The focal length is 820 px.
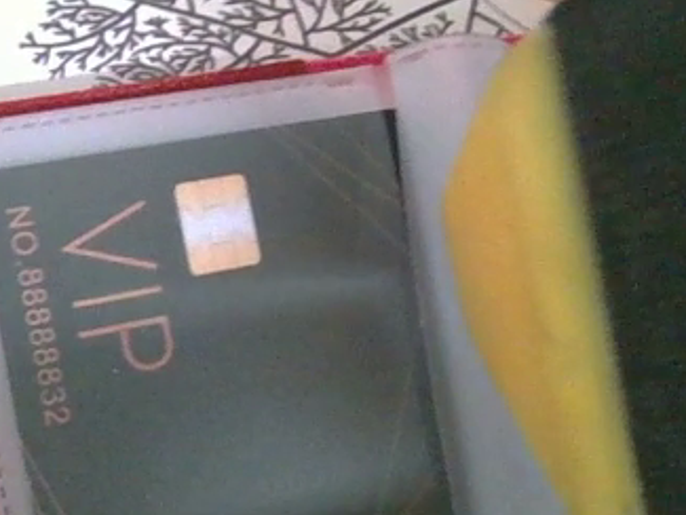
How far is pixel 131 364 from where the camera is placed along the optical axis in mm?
91

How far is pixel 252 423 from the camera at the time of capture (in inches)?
3.66

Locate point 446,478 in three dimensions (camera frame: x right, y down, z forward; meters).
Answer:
(0.012, 0.026, 0.098)

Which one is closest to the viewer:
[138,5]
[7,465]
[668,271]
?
[668,271]

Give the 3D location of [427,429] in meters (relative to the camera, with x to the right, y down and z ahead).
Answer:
(0.010, 0.020, 0.098)

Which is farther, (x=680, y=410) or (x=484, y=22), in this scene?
(x=484, y=22)

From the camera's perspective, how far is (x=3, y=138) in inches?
3.58

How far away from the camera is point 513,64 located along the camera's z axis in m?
0.051

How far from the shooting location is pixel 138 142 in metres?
0.095

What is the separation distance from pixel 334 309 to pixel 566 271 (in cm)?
4.8

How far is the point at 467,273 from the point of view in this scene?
7.4 centimetres

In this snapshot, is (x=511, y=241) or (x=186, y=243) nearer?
(x=511, y=241)

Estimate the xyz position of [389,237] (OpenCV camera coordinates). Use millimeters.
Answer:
(5, -2, 100)

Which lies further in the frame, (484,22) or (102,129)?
(484,22)

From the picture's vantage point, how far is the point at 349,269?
0.322 feet

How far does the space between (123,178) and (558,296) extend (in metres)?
0.057

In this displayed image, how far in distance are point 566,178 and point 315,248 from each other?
5.0 cm

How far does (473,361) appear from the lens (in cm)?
9.9

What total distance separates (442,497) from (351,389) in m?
0.017

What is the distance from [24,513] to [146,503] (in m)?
0.013

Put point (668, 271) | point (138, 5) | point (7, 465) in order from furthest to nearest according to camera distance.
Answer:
point (138, 5), point (7, 465), point (668, 271)

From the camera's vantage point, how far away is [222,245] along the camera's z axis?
95 mm

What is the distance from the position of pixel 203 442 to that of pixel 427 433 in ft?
0.087
